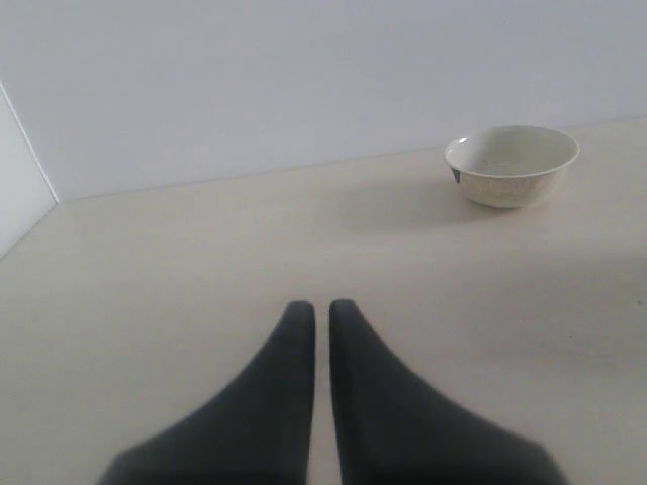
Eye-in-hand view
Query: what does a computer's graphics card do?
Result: it handles the work of drawing images and video for the screen.
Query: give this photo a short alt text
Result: pale bowl near a robot gripper
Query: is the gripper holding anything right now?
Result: no, it's empty
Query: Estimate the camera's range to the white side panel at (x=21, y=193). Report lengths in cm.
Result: The depth of the white side panel at (x=21, y=193) is 67.7 centimetres.
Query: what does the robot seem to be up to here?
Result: it's hard to tell, but the open gripper may be about to reach for the bowl.
